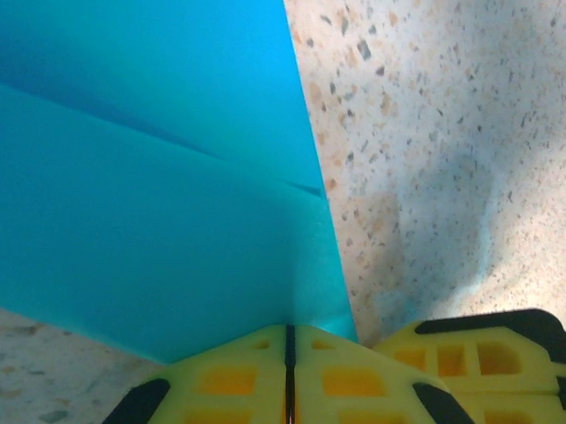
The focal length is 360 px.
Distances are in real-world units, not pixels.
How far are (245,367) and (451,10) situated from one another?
0.344 ft

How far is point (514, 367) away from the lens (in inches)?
3.75

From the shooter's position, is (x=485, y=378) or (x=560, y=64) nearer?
(x=485, y=378)

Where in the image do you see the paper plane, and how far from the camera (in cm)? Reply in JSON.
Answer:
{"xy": [158, 194], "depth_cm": 6.1}

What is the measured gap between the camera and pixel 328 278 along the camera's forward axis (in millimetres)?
95

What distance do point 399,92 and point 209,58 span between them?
54 millimetres

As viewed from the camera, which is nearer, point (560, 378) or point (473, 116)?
point (560, 378)

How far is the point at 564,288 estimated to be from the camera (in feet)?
0.852

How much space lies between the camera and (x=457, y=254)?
141 mm

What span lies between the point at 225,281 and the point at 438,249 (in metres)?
0.089

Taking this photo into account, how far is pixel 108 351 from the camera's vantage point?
6.7 centimetres

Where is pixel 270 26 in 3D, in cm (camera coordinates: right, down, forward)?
(-0.2, -3.5, 6.7)

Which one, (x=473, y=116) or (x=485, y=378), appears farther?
(x=473, y=116)

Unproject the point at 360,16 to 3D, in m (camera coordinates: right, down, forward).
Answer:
(0.017, -0.044, 0.079)

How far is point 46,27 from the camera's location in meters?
0.048

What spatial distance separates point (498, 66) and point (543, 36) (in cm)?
3.2

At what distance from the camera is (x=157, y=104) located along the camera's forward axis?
59 millimetres

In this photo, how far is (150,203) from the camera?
61mm
